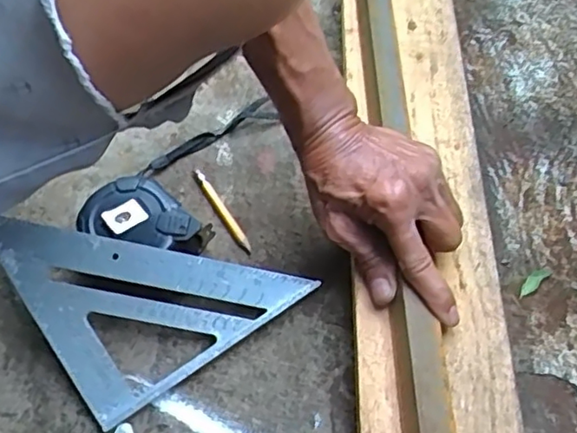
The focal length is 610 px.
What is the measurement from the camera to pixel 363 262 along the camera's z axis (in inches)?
16.45

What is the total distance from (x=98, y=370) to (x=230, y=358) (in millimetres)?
91

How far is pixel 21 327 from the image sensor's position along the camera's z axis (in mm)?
459

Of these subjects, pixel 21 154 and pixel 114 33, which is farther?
pixel 21 154

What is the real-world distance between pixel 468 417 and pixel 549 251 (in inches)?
6.69

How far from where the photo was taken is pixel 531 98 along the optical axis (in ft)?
1.825

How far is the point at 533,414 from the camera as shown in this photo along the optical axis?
0.417 metres

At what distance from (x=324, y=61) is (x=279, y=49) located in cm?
3.5

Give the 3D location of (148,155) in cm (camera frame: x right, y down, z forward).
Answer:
(-12.1, -5.3, 53.6)

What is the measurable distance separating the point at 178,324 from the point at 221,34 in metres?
0.262

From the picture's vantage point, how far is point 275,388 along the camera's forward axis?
0.431 meters

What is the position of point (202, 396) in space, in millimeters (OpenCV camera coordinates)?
(-60, 127, 431)

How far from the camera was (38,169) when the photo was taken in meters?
0.289

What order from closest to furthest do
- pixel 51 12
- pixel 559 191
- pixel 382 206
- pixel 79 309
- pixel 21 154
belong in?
pixel 51 12 < pixel 21 154 < pixel 382 206 < pixel 79 309 < pixel 559 191

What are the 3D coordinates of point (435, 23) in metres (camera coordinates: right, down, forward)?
(0.134, -0.175, 0.556)

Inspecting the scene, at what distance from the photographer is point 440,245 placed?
16.12 inches

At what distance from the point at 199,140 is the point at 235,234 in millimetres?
101

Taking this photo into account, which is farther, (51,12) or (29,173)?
(29,173)

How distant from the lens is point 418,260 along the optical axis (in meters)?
0.392

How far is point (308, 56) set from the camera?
392 millimetres

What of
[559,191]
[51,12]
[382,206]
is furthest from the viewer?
[559,191]

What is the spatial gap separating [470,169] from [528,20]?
9.27 inches

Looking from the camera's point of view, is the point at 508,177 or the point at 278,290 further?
the point at 508,177
